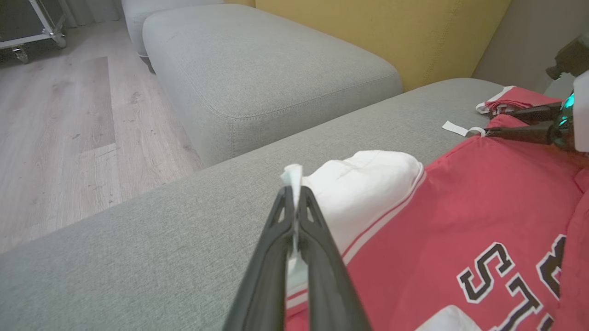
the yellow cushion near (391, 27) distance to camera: 64.5 centimeters
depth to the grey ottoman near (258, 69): 51.4 centimeters
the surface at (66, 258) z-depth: 19.6 centimeters
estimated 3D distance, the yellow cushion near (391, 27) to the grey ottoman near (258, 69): 43.3 centimeters
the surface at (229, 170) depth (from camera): 28.2 centimeters
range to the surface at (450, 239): 19.3 centimeters
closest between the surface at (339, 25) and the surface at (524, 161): The surface at (524, 161)
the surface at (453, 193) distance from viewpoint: 22.6 centimeters
